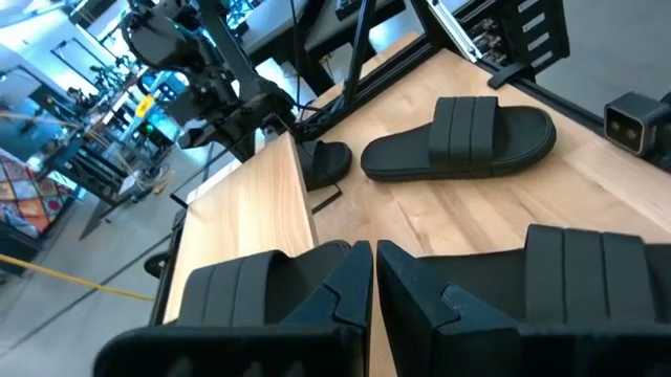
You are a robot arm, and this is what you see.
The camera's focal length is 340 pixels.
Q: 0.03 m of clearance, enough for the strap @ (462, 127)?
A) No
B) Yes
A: A)
